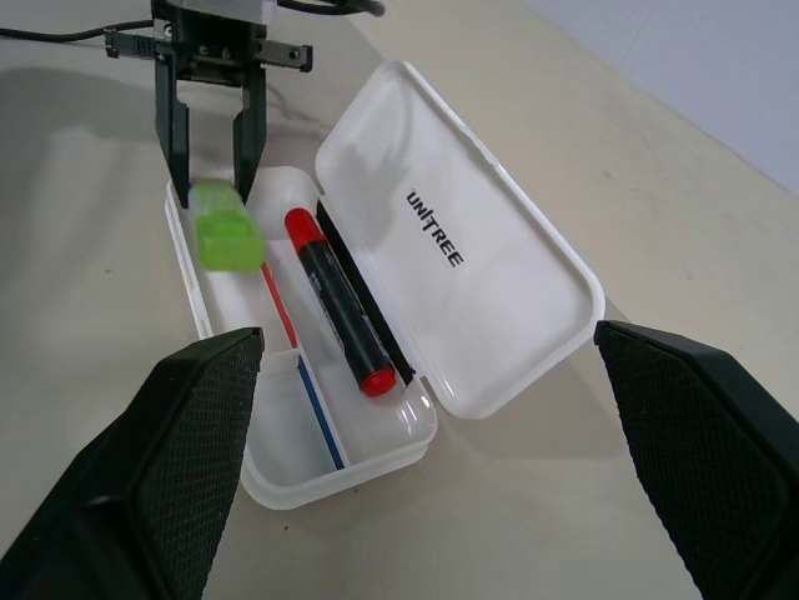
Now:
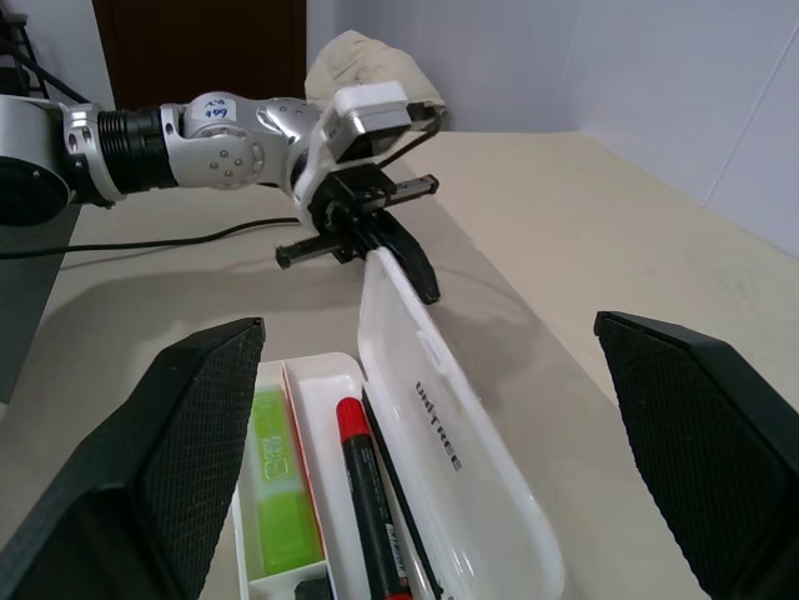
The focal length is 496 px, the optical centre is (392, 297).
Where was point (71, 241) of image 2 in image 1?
out of view
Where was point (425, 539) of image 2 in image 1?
[393, 330]
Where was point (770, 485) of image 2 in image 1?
on the gripper
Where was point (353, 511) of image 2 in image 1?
[320, 310]
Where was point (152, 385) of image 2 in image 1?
on the gripper
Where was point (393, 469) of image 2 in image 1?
[356, 272]
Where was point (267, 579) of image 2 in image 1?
hidden
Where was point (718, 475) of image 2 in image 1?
on the gripper
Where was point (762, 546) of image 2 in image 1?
on the gripper
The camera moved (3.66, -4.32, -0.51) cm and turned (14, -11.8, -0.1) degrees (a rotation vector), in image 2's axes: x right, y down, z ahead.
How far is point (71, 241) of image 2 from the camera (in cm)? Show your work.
Match in image 1: out of view, so can't triangulate
Depth ≈ 44.2 cm
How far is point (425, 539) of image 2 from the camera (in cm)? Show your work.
Match in image 1: (393, 330)
Lens distortion: small
Without the rotation = (393, 330) rotated by (-14, 11.8, 0.1) degrees = (500, 459)
Disparity in y = 459 - 539 = -80 px
Pixels from centre = 459 - 297 = 162 px
Depth = (focal length × move down - pixels from centre × move ahead) / disparity = (496 × (-4.32) - 162 × (-0.51)) / (-80) = (-2142.72 - (-82.62)) / (-80) = -2060.1 / (-80) = 25.8 cm
